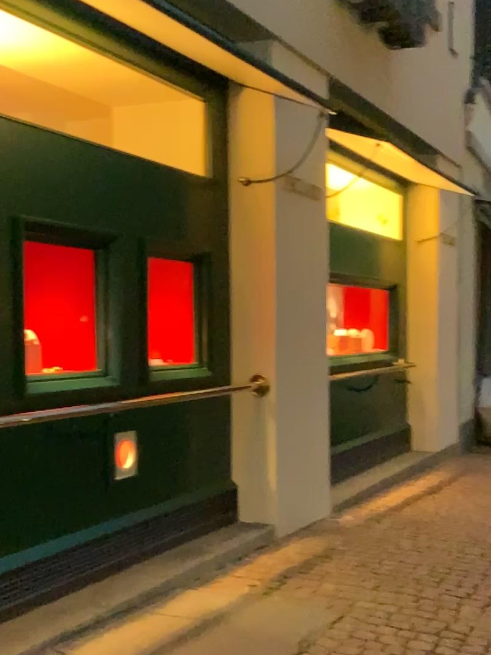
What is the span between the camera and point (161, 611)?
436 centimetres

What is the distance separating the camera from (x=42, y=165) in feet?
14.7

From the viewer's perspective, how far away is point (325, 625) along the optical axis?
4227 mm

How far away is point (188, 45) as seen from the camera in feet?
14.6

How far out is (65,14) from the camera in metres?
4.48

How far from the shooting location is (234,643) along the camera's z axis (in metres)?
3.95

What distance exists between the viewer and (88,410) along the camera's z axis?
4.86m
